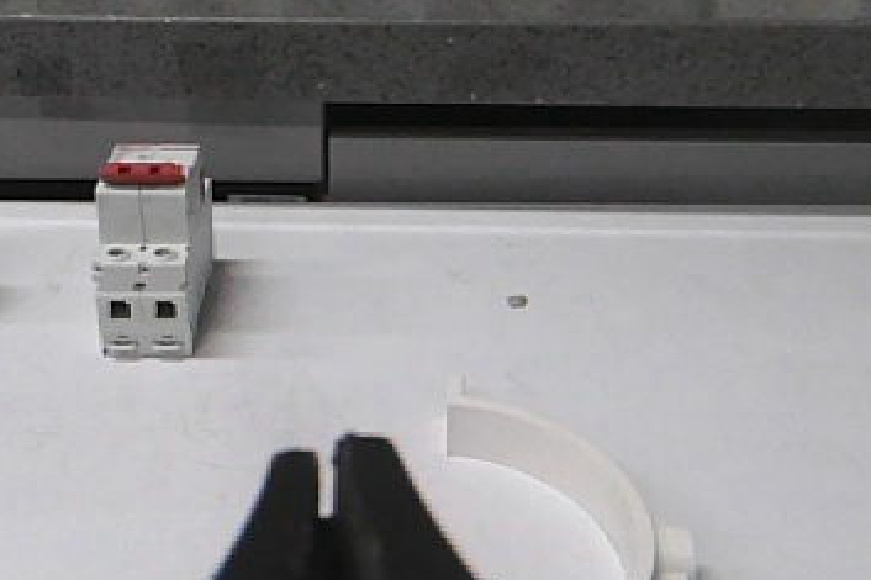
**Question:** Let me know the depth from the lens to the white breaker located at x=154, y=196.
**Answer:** About 18.2 in

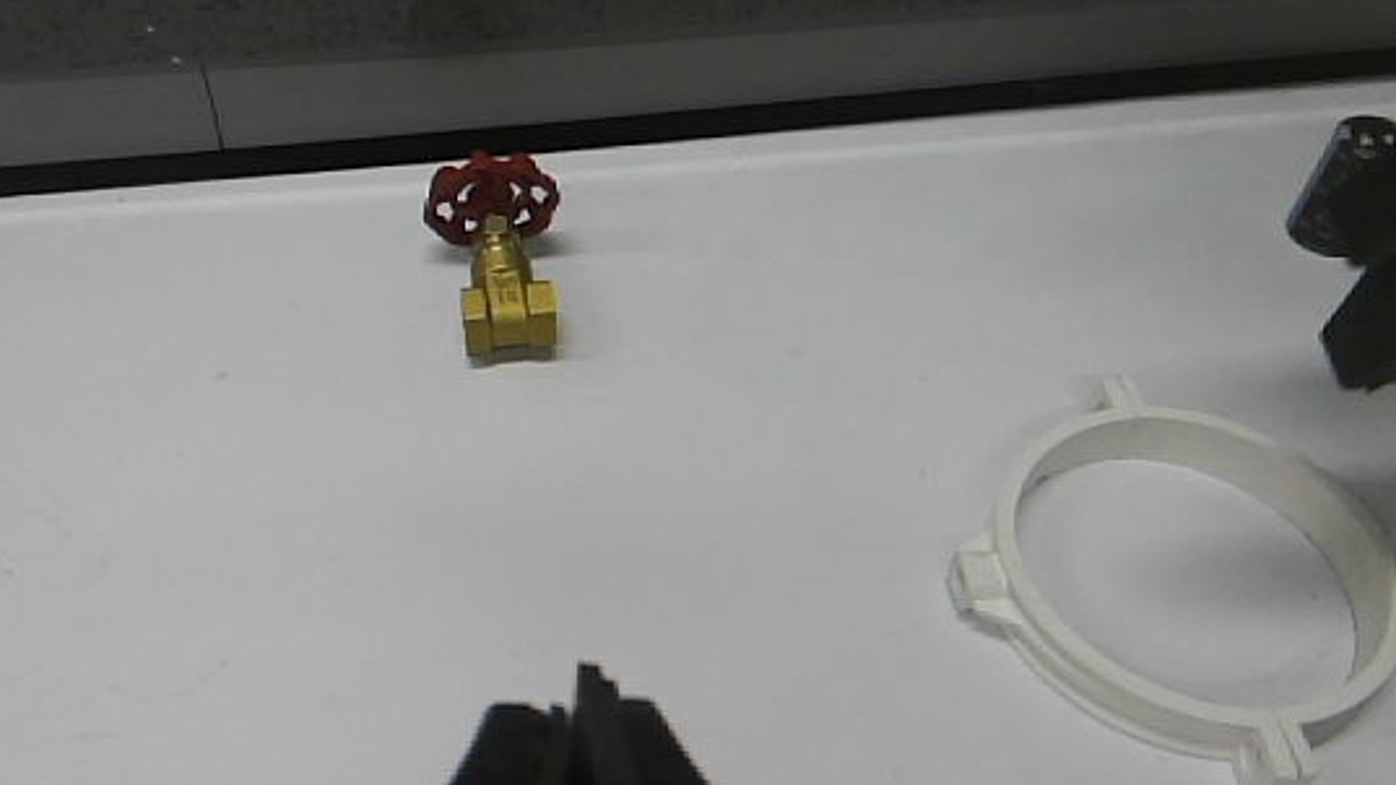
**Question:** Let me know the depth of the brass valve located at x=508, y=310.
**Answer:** About 18.0 in

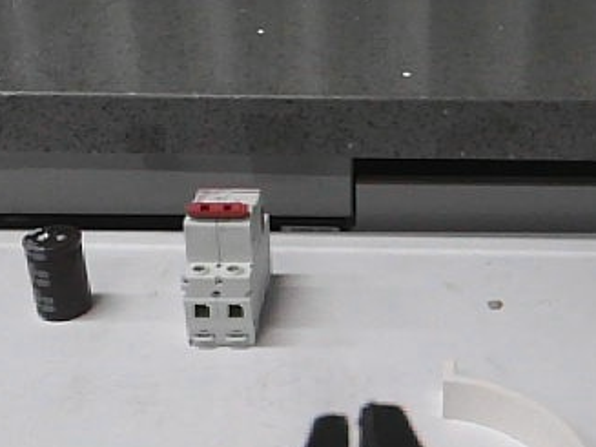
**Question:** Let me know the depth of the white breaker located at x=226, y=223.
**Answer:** About 18.2 in

